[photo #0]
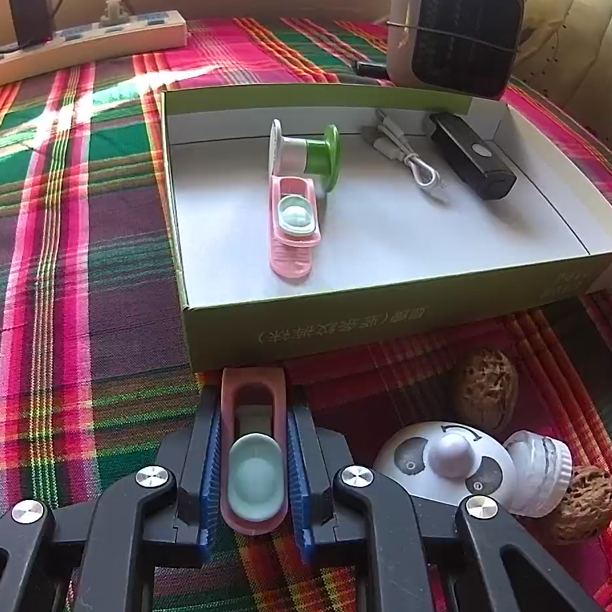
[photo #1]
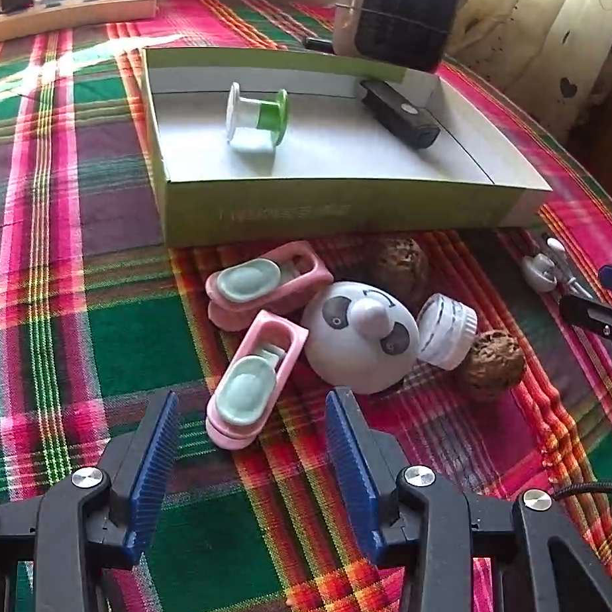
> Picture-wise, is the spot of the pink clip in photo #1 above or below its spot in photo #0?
below
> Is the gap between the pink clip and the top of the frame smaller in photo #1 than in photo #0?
no
